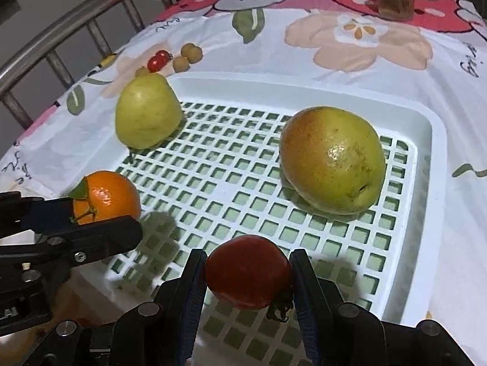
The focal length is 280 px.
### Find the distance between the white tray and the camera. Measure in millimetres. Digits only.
228

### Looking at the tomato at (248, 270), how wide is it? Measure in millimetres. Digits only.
34

